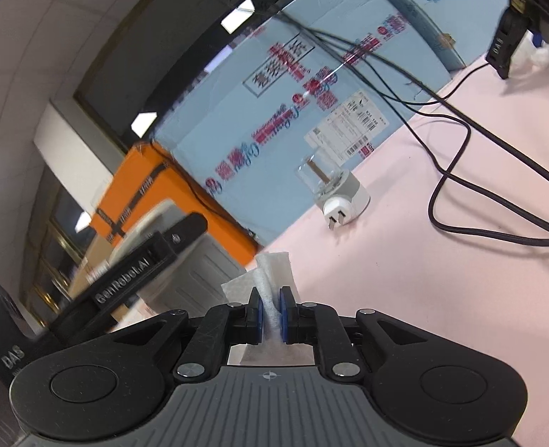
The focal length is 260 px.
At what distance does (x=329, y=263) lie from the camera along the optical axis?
270mm

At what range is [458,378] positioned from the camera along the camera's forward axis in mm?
44

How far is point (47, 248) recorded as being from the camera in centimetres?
284.5

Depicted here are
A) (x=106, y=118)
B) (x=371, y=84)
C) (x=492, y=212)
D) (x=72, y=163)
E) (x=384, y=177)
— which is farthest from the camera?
(x=106, y=118)

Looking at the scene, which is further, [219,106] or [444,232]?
[219,106]

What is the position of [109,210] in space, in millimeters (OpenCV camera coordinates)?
(-325, -28, 450)

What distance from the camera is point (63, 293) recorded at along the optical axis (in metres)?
3.09

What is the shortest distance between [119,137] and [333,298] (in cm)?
275.9

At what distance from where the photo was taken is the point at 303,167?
30.1 centimetres

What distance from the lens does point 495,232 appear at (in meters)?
0.12

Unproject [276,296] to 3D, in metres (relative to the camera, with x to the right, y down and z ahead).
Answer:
(0.001, 0.033, 0.118)

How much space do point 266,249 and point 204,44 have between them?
12.212 ft

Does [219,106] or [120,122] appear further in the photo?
[120,122]

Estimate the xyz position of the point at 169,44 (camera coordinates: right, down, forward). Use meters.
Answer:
(-1.305, -2.270, 2.593)

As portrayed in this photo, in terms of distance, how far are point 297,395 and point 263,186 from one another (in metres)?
0.41

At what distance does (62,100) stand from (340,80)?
2800mm

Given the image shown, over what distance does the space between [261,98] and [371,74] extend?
192mm

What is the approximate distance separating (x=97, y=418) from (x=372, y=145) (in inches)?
18.36

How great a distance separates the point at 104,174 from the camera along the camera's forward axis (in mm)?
1865

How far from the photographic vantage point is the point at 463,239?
0.15 meters

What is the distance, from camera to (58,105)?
1696 millimetres

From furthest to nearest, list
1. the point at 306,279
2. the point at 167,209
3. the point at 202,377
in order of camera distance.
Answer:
the point at 306,279 → the point at 167,209 → the point at 202,377

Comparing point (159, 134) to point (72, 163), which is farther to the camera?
point (72, 163)
